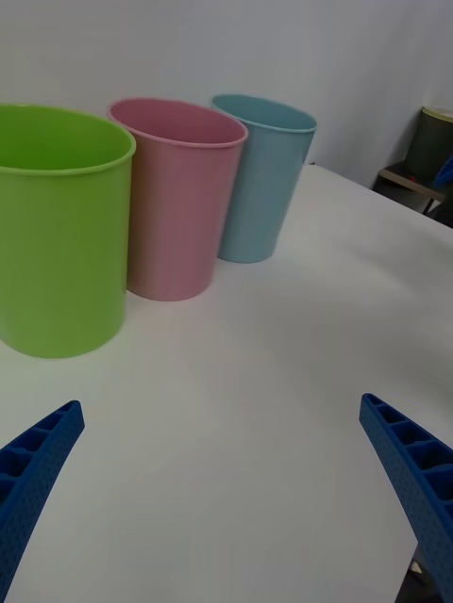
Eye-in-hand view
3D dist the spot at pixel (361, 581) to the spot at pixel (179, 556) (centimeters):
15.2
the spot at pixel (361, 581) distance from viewpoint (centimeters):
30.4
depth difference (the spot at pixel (174, 347) farther than the spot at pixel (92, 476)) (centimeters):
13.5
range to the spot at pixel (404, 86) (centimeters):
124.1
